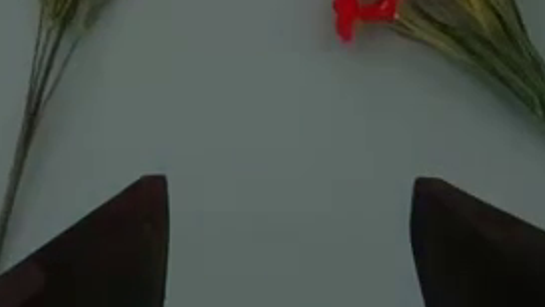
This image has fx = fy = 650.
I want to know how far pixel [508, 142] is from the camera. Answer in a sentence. Relative to the camera, pixel [508, 142] sits at a depth of 15.2 inches.
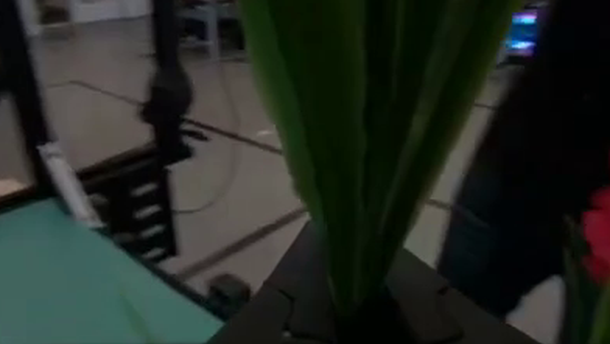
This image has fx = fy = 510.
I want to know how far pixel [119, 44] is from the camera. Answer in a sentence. Relative to the camera, pixel [119, 44] sits at a depth of 215.2 inches.
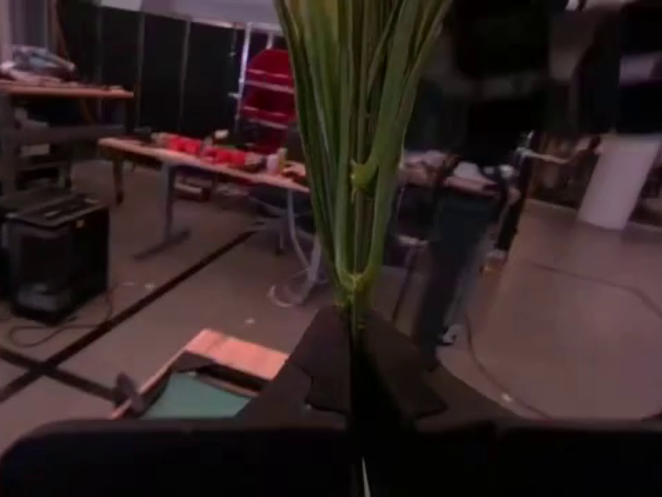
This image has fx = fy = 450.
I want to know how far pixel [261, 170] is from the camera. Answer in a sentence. Relative to the camera, pixel [261, 170] sits at a depth of 122.5 inches.
